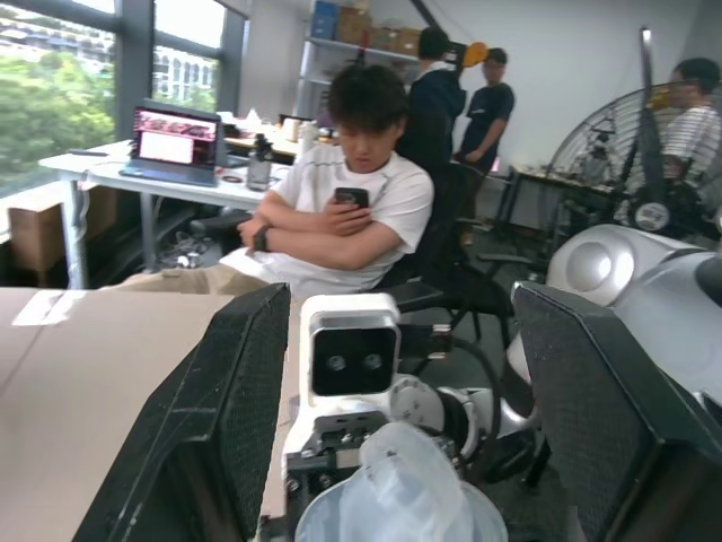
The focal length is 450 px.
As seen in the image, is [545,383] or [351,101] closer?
[545,383]

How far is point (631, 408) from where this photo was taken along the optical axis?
2.45 inches

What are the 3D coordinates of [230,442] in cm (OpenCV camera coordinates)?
(-1.9, 2.4, 6.4)

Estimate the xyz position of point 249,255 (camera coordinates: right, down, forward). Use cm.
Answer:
(-29.6, -4.8, 117.7)

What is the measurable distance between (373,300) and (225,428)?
0.588 ft

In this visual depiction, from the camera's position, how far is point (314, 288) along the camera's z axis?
1138mm

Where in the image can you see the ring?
(399,497)

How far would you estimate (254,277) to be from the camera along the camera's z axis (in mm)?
1130

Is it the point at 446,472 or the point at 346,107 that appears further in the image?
the point at 346,107

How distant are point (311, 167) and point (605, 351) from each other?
1.275m

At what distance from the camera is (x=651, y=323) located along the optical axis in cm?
25.4

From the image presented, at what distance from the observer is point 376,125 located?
109.4cm

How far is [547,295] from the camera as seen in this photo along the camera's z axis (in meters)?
0.092

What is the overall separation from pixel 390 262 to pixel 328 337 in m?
1.001

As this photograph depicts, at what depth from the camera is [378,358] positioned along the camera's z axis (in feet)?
0.740

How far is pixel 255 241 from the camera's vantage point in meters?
1.161

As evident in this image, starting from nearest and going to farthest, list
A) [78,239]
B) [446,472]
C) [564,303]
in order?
[564,303]
[446,472]
[78,239]

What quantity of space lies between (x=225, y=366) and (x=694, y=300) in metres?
0.263
